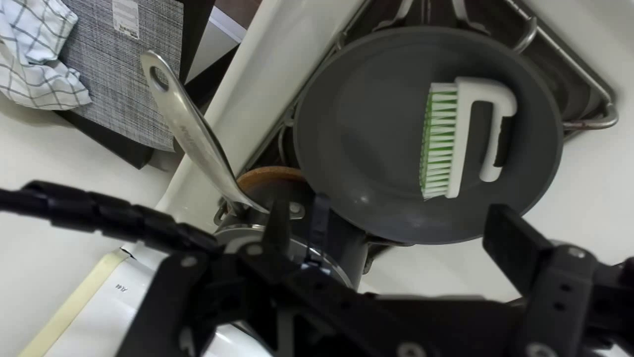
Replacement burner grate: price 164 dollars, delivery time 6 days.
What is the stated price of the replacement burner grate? The stated price is 164 dollars.
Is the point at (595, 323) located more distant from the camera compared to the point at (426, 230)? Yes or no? No.
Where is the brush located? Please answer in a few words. In the dark pan
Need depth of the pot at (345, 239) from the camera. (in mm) 370 mm.
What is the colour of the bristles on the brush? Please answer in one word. Green
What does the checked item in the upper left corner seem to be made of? It seems to be made of fabric.
